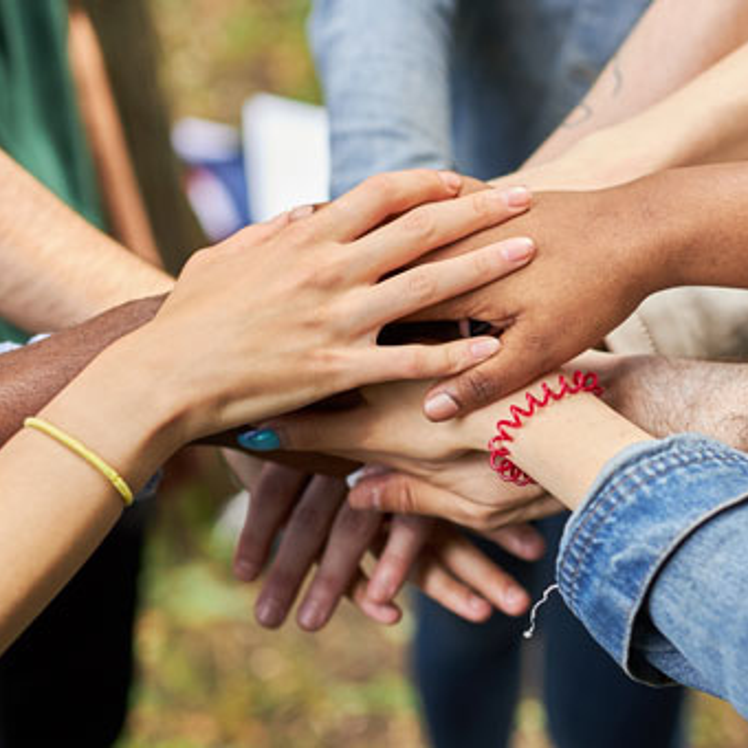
Depth of the yellow bracelet located at x=84, y=456 from the viewer?
=> About 632mm.
Can u tell how long the yellow bracelet located at x=84, y=456 is
=> About 51mm.
How long is the red coiled hair tie at its longest point?
=> About 57mm.
closer to camera: the red coiled hair tie or the denim cuff?
=> The denim cuff.
